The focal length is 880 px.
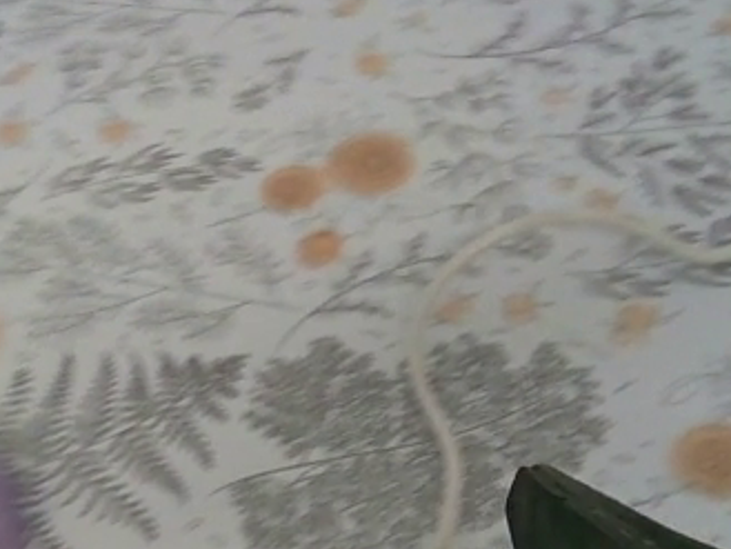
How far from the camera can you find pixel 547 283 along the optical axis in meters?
0.397

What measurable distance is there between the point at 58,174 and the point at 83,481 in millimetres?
172

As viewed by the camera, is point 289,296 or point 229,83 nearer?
point 289,296

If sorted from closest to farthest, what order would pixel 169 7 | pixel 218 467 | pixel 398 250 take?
pixel 218 467, pixel 398 250, pixel 169 7

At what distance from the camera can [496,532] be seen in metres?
0.333

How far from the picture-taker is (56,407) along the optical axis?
0.366 metres

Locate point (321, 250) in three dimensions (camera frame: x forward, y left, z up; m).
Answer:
(0.411, 0.021, 0.011)

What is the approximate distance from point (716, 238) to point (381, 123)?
0.164 meters

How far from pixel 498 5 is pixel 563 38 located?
1.63 inches

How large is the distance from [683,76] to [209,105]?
0.236m

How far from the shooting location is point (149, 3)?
0.512 metres

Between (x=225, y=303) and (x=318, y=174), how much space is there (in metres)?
0.084

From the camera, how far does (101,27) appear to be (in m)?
0.503

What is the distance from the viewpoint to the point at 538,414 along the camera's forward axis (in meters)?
0.361

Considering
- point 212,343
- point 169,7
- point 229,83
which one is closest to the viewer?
point 212,343

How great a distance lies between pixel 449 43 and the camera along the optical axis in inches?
19.04

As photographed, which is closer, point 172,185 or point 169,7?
point 172,185

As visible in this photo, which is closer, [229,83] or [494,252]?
[494,252]

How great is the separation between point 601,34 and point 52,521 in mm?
362

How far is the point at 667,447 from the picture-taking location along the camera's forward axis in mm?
352

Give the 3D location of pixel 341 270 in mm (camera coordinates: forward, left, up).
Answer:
(404, 12, 1)

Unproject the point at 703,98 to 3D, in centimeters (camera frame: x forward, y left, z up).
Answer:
(45.5, -16.0, 8.3)

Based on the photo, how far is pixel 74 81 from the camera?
1.574ft
